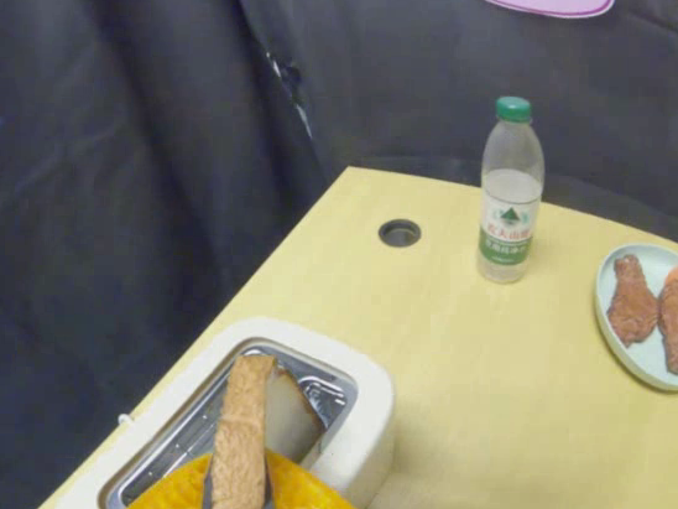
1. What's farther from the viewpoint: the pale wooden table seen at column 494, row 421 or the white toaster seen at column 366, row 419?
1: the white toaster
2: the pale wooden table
2
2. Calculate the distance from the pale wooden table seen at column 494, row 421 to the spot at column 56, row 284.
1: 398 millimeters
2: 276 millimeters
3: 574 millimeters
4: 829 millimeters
3
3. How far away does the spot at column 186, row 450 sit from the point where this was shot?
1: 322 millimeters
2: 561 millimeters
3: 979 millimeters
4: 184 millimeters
4
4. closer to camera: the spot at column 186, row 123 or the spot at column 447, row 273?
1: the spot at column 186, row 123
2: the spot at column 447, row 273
2
